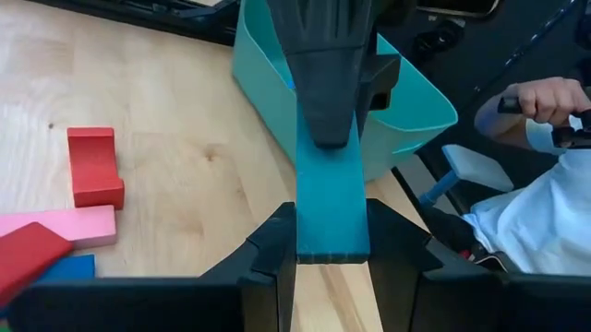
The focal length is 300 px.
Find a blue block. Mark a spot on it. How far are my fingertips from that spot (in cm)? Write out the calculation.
Where the fingertips would meet: pixel (325, 221), depth ≈ 11.0 cm
Blue block: pixel (333, 233), depth ≈ 9.5 cm
Forward = object depth - fingertip depth = 9.5 - 11.0 = -1.5 cm
Right of the fingertips ≈ 0.1 cm
Down from the fingertips ≈ 0.2 cm
Distance = √(forward² + right² + down²) = √((-1.5)² + 0.1² + 0.2²) = 1.5 cm
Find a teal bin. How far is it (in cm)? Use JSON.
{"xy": [417, 98], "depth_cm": 38.4}
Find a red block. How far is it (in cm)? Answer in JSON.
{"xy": [97, 183], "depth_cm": 20.6}
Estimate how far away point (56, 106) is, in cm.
26.0
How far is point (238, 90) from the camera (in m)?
0.393
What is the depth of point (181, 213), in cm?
24.9
